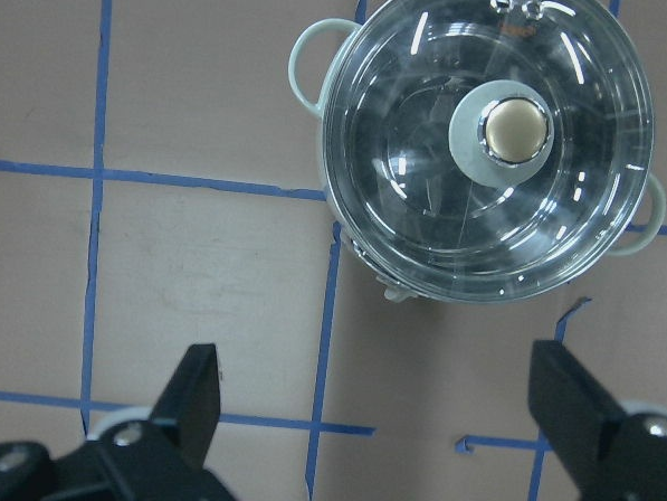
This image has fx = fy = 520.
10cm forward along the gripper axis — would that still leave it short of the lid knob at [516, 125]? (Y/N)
Y
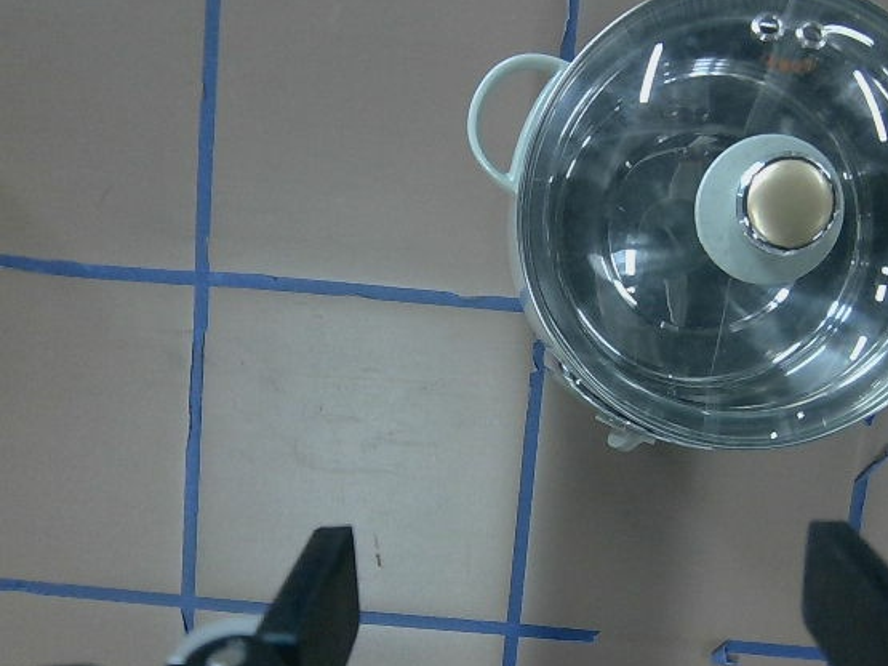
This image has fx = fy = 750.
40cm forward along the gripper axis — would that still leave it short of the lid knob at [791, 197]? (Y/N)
N
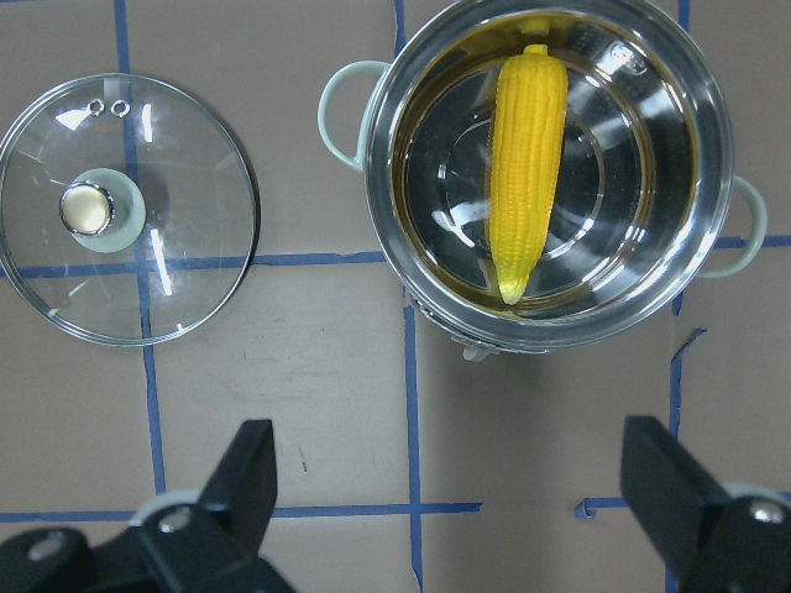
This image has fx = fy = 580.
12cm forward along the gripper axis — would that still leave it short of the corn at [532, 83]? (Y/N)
Y
